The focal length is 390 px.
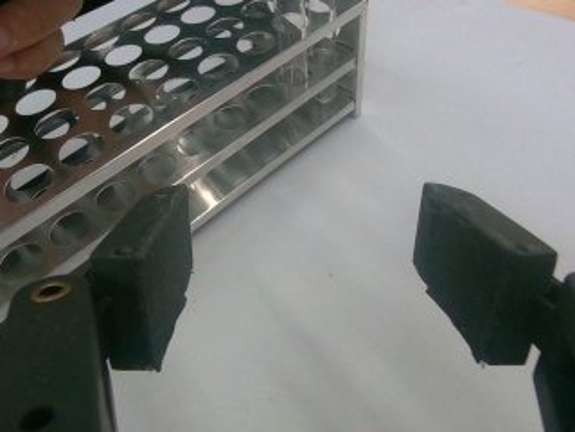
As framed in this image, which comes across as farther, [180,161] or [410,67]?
[410,67]

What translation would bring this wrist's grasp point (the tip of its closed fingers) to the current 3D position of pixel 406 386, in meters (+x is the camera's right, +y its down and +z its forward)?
(0.043, 0.063, 0.048)

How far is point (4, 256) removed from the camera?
6.28 inches

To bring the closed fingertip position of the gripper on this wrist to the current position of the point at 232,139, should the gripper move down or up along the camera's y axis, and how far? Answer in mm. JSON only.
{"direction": "up", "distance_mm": 44}

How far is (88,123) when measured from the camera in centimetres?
16.1

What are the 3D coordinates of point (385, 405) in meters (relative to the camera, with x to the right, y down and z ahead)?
(0.039, 0.076, 0.157)

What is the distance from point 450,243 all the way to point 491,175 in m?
0.155

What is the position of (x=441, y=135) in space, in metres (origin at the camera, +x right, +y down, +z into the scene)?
(0.094, -0.049, 0.242)

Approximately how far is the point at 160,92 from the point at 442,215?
5.23 inches

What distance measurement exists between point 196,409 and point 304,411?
0.147ft

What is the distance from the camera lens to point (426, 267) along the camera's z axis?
9.8 cm

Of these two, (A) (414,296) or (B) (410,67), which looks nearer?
(A) (414,296)

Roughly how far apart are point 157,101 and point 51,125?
4.6cm

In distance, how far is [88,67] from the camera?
0.612ft

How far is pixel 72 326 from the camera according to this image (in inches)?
2.37

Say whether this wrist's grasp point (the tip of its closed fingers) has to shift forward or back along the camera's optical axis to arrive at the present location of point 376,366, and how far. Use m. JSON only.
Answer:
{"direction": "forward", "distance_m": 0.053}

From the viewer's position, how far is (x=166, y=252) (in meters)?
0.083

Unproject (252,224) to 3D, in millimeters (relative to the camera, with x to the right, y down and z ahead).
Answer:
(-19, 4, 214)

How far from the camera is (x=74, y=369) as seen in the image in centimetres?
5.3

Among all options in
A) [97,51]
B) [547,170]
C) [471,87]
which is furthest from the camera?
[471,87]

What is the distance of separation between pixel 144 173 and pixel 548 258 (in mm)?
163

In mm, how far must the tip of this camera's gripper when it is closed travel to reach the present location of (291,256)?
89

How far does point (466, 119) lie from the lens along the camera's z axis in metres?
0.248

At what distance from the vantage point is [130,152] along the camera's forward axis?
0.151 metres

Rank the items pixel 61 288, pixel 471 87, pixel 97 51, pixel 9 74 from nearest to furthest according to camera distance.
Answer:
pixel 61 288 → pixel 9 74 → pixel 97 51 → pixel 471 87

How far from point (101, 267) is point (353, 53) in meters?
0.197

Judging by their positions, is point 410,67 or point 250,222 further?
point 410,67
